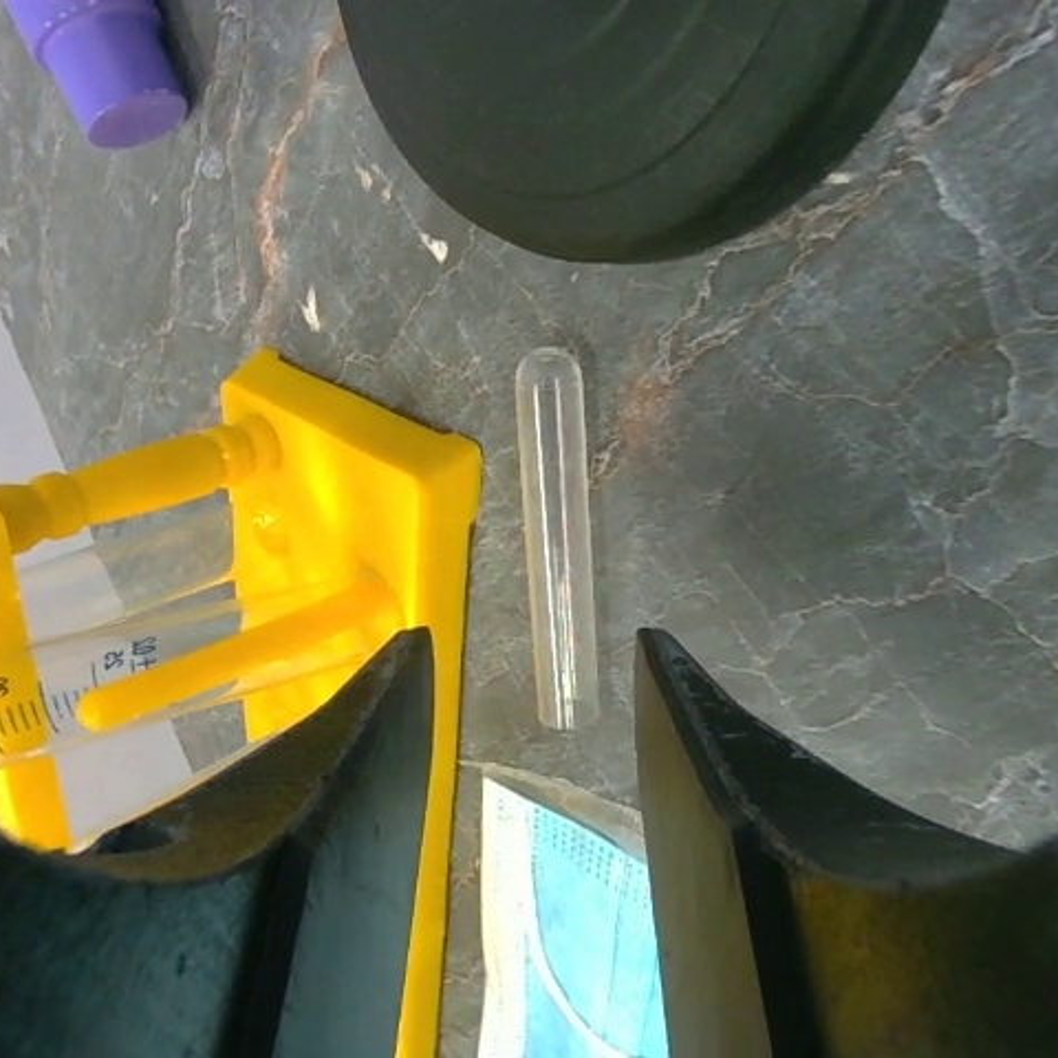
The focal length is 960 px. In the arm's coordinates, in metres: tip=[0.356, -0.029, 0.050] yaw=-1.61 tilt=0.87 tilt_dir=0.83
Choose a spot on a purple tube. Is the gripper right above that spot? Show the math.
Purple tube: at (131, 100)
Going straight down, the gripper lands at: (677, 575)
Error right in the image: about -0.137 m
Error up in the image: about 0.086 m
Image right, in the arm's axes = (cos(yaw), sin(yaw)) = (cos(-1.61), sin(-1.61)) = (-0.039, -0.999)
Image up, in the arm's axes = (-sin(yaw), cos(yaw)) = (0.999, -0.039)
Move = error right * image right + error up * image up = -0.137 * (-0.039, -0.999) + 0.086 * (0.999, -0.039) = (0.091, 0.134) m
Goal = tip + move = (0.356, -0.029) + (0.091, 0.134) = (0.447, 0.105) m
Distance to move = sqrt(0.091^2 + 0.134^2) = 0.162 m
Lined up (within 0.02 m)? 0.162 >= 0.02, so no
